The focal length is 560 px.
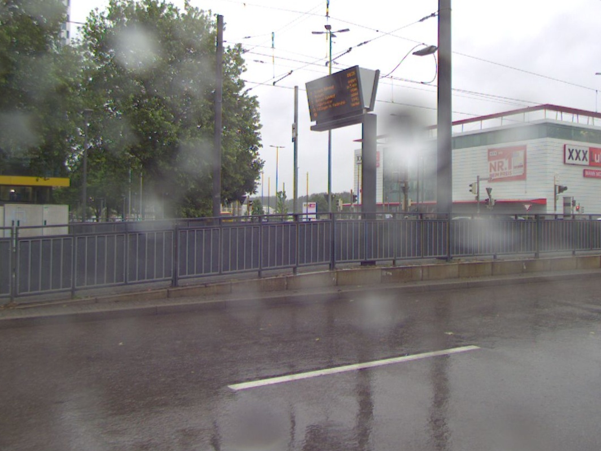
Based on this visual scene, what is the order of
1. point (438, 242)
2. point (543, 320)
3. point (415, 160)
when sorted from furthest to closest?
point (415, 160), point (543, 320), point (438, 242)

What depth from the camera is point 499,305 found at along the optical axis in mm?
12071

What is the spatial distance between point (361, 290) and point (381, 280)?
774mm

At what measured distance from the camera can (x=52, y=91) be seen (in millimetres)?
30477

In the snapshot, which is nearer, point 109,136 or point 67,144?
point 67,144

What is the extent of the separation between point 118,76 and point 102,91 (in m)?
1.51

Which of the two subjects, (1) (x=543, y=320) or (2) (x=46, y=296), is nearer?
(2) (x=46, y=296)

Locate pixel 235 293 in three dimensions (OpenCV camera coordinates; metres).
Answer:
(-0.97, 0.97, 8.28)

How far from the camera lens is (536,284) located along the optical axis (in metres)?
12.7

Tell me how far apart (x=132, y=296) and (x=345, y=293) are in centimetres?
335

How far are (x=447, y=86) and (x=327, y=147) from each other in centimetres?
2701

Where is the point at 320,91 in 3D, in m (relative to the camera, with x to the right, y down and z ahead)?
(0.40, -2.58, 11.05)

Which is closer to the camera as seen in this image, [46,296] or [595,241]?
[46,296]

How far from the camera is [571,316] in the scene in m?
13.5

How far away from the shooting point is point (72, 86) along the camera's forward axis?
31.7m

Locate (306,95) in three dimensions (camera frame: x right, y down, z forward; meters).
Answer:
(0.11, -2.62, 11.50)

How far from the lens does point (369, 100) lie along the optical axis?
10.4m

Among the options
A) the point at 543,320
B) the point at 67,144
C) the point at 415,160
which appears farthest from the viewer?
the point at 67,144

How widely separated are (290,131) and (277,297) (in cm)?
269

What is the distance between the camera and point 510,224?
12.3 m

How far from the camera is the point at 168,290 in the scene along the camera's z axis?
800 cm

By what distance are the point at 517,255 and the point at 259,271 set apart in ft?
20.8

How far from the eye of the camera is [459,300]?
11.2 meters
